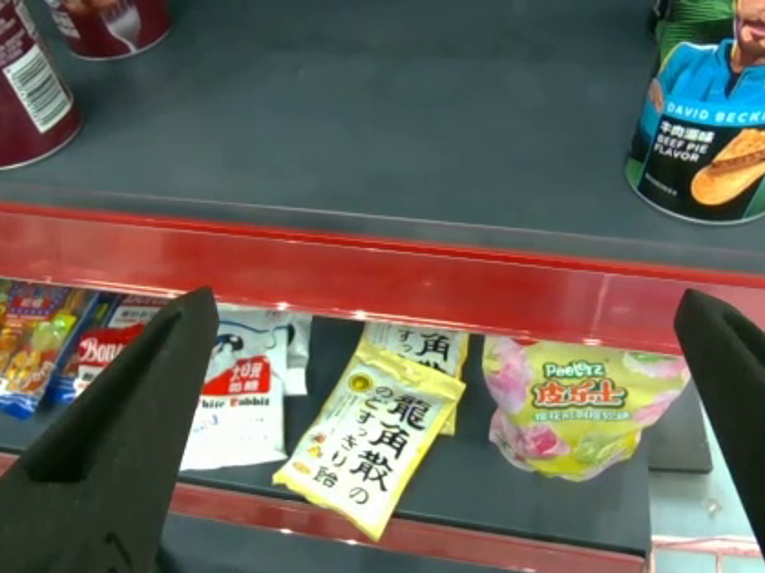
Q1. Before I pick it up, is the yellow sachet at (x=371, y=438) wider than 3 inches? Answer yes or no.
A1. Yes.

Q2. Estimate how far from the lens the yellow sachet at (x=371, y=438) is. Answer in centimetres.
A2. 65.4 centimetres.

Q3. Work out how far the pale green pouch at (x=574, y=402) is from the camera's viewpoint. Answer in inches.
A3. 21.4 inches.

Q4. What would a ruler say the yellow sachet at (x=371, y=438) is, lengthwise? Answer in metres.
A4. 0.185 metres.

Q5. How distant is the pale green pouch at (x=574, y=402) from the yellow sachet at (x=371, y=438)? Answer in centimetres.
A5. 22.5 centimetres.

